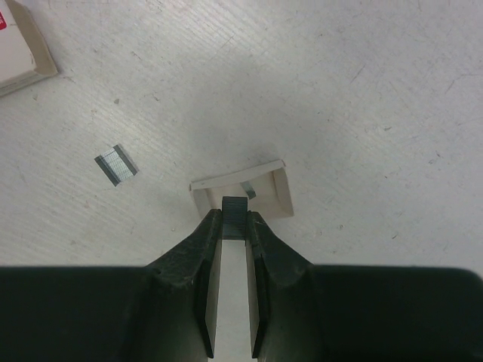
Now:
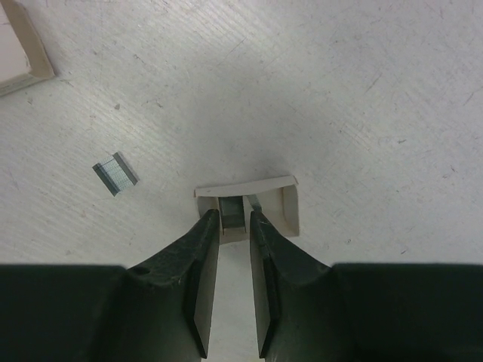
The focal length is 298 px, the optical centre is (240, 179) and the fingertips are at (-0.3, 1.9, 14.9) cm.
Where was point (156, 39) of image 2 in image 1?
[152, 37]
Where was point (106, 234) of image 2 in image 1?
[109, 223]
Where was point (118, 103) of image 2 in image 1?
[117, 98]
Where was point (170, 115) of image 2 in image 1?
[166, 108]
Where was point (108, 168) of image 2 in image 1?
[109, 159]
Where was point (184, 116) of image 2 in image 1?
[180, 109]
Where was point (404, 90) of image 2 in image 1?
[387, 80]
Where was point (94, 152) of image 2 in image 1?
[96, 145]
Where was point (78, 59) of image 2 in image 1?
[80, 57]
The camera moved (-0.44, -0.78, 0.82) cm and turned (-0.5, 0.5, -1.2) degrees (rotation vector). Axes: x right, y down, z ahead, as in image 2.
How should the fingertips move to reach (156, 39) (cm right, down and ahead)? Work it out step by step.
In image 1: (152, 37)
Lens distortion: small
With the camera's turn undone = (152, 37) rotated by (0.5, -0.5, 1.2) degrees = (152, 32)
Disparity in y = 32 - 39 = -7 px, too small to triangulate
Depth ≈ 13.2 cm
Right of the camera = (x - centre x) × depth / focal length = (156 - 240) × 13.2 / 298 = -3.7 cm
Down from the camera = (y - centre y) × depth / focal length = (39 - 179) × 13.2 / 298 = -6.2 cm
From the fingertips = (right, down, depth) - fingertips = (-3.7, -6.2, 13.2) - (-0.3, 1.9, 14.9) = (-3.4, -8.1, -1.7) cm
Between the fingers? no
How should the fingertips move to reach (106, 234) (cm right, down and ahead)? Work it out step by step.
In image 1: (109, 223)
Lens distortion: small
With the camera's turn undone = (109, 223) rotated by (0.5, -0.5, 1.2) degrees = (105, 218)
Disparity in y = 218 - 234 = -16 px
Pixels from centre = 218 - 179 = 39 px
Depth = (focal length × move down - pixels from centre × move ahead) / disparity = (298 × (-0.78) - 39 × 0.82) / (-16) = (-232.44 - 31.98) / (-16) = -264.42 / (-16) = 16.5 cm
Right of the camera = (x - centre x) × depth / focal length = (106 - 240) × 16.5 / 298 = -7.4 cm
Down from the camera = (y - centre y) × depth / focal length = (234 - 179) × 16.5 / 298 = 3.0 cm
From the fingertips = (right, down, depth) - fingertips = (-7.4, 3.0, 16.5) - (-0.3, 1.9, 14.9) = (-7.1, 1.1, 1.6) cm
Between the fingers? no
